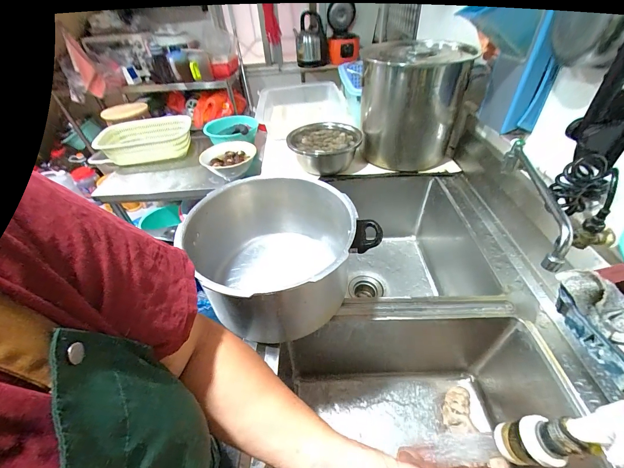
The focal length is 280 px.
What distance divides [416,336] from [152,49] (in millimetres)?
2164

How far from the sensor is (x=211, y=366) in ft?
1.00

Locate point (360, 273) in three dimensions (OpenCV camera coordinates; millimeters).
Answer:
(171, 139, 981)

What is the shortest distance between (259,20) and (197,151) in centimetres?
136.4

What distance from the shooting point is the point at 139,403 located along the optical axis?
7.49 inches

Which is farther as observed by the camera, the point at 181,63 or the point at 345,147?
the point at 181,63

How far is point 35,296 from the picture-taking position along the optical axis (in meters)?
0.16

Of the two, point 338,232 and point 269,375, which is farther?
point 338,232

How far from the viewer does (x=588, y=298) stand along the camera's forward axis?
367 mm

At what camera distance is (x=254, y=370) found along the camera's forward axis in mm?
320

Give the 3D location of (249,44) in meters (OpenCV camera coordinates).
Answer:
(-0.473, -1.440, 2.109)

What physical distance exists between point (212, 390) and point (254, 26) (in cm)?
238.4

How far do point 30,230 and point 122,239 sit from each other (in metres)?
0.07

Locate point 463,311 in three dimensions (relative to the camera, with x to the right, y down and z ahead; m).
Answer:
(0.288, 0.148, 0.528)

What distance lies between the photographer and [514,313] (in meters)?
0.53

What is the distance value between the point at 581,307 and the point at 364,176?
61.4cm

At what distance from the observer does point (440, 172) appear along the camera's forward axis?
0.89 metres

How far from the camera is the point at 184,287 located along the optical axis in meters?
0.29

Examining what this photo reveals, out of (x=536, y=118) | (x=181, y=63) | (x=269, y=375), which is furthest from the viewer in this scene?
(x=181, y=63)

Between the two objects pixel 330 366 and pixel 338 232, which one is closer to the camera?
pixel 338 232

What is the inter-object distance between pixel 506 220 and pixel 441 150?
310 millimetres

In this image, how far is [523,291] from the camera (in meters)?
0.56

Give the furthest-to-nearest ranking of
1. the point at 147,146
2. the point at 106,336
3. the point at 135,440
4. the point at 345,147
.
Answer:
1. the point at 147,146
2. the point at 345,147
3. the point at 106,336
4. the point at 135,440
